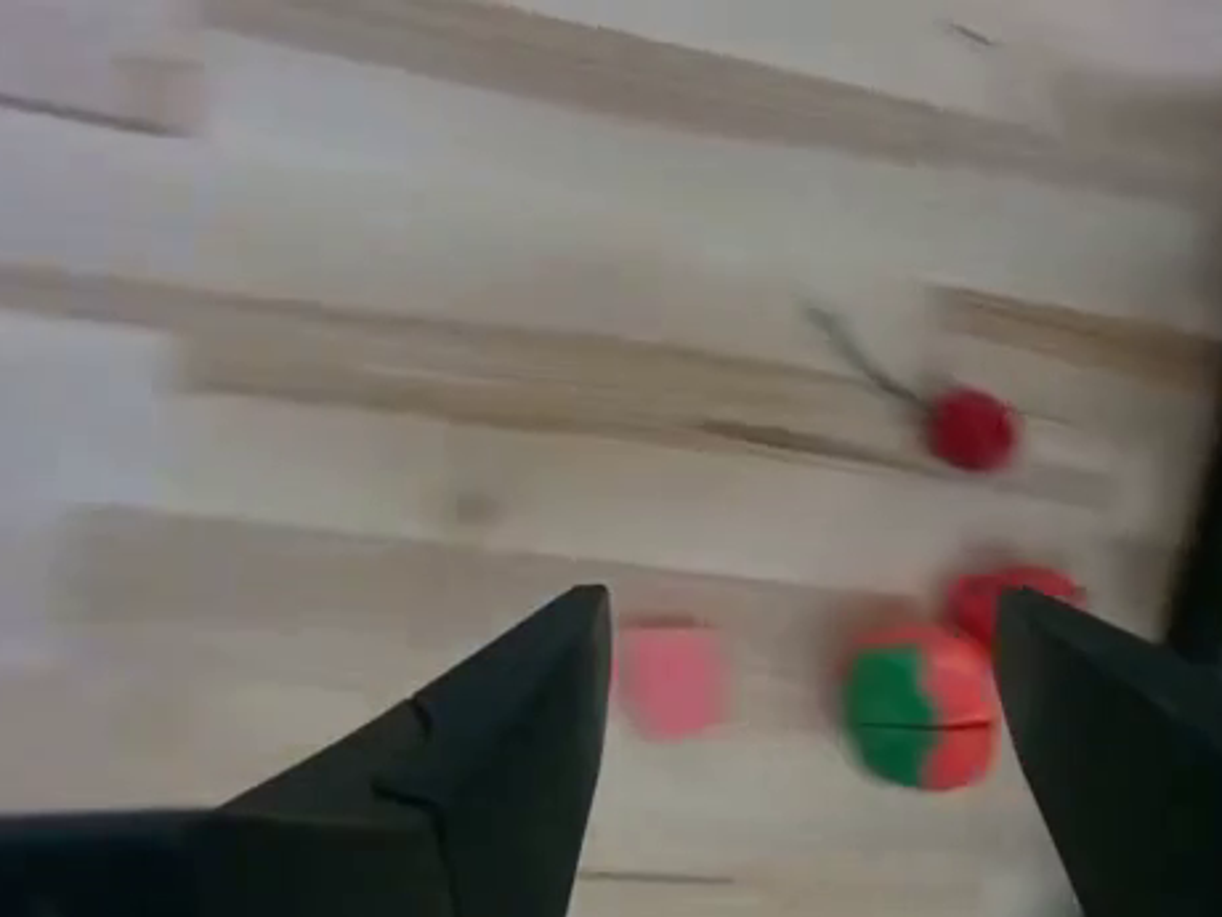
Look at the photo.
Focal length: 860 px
Which way the small pink cube seen at (x=673, y=687) moves to reach the red cherry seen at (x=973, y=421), left or right in the image: right.
In this shot, the vertical image direction of the red cherry with respect to the small pink cube seen at (x=673, y=687) is up.
